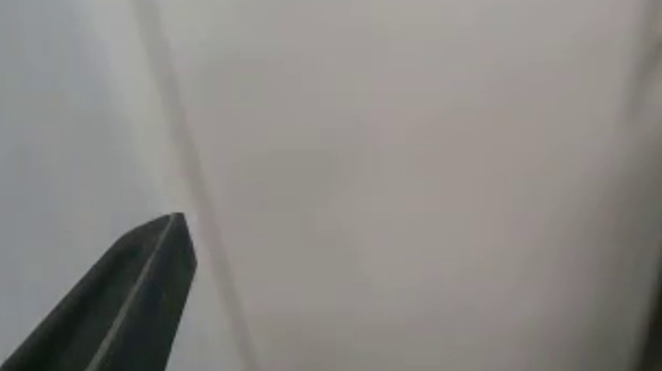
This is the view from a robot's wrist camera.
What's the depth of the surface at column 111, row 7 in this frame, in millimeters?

I'd say 443 mm.

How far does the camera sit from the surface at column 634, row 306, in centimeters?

About 65.2 cm from the camera.

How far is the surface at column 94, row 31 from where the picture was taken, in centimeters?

43.9 cm.

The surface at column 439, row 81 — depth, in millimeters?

Estimated at 490 mm.

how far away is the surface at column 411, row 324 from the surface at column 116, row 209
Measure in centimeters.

Looks like 30.6 cm.

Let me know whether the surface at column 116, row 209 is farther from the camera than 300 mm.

yes

